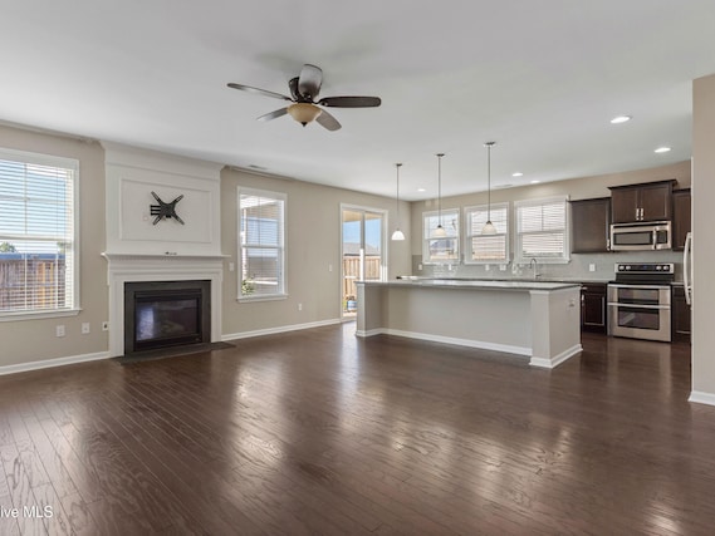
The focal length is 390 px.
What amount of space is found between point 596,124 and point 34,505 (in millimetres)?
5817

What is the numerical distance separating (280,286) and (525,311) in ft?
13.1

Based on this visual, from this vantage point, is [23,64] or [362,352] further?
[362,352]

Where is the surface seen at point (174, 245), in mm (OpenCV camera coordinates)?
(-2648, -324, 5548)

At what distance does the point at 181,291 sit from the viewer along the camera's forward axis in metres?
5.61

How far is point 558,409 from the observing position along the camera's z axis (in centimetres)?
330

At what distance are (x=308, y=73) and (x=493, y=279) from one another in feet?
21.1

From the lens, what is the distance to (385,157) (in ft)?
19.0

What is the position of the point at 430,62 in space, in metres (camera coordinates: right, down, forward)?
(0.56, -1.60, 3.08)

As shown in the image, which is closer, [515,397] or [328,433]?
[328,433]

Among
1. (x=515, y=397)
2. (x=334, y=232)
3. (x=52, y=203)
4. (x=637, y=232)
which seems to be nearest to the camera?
(x=515, y=397)

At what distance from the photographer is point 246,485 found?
2131 mm

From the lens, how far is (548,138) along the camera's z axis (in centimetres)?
503

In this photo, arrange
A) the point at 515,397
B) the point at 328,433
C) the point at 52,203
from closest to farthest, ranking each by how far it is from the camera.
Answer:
the point at 328,433, the point at 515,397, the point at 52,203

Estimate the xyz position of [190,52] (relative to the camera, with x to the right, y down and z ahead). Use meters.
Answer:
(-1.24, -1.60, 2.86)

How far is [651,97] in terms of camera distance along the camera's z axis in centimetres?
384

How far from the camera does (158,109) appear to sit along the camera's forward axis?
3.86 meters

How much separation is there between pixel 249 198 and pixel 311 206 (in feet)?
4.29

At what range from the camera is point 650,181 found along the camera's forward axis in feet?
21.9

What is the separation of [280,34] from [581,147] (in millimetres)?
4488

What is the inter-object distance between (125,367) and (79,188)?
2270 millimetres

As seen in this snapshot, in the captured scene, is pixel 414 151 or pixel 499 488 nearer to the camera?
pixel 499 488

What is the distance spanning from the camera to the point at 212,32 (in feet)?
8.65
